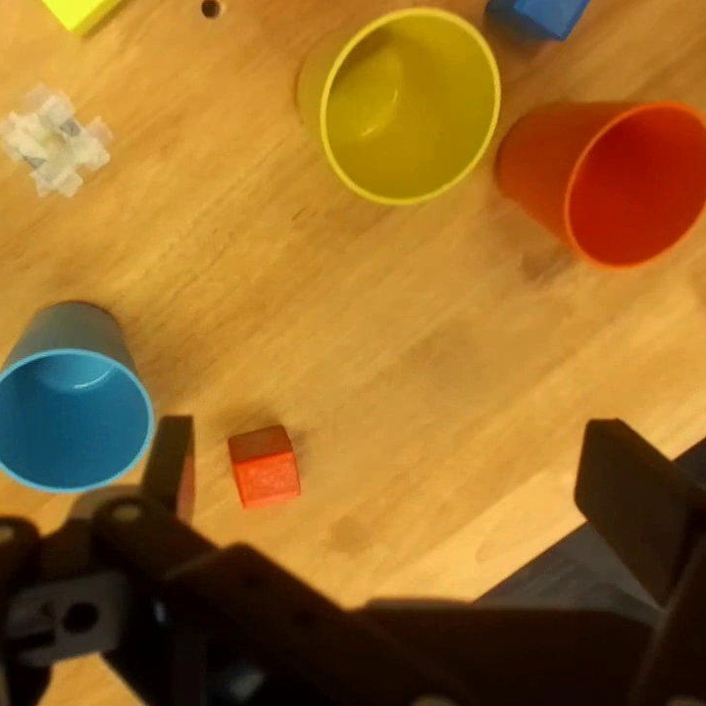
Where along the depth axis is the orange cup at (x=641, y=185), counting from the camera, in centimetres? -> 37.4 cm
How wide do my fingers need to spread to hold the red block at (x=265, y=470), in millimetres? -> 38 mm
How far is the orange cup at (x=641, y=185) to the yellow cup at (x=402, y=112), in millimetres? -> 131 mm
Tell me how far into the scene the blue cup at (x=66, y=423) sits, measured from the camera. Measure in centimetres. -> 38.6 cm
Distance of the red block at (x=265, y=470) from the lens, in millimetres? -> 431 mm
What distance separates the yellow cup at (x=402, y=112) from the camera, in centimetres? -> 36.6 cm
